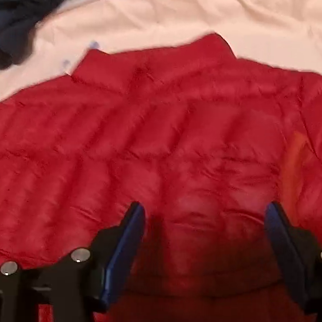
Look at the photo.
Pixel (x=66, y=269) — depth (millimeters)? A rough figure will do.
73 millimeters
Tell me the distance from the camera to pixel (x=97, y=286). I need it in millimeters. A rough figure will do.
71 millimeters
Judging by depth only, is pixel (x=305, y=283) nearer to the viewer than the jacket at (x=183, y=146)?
yes
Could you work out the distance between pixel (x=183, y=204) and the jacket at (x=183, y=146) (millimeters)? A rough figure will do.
39 millimeters
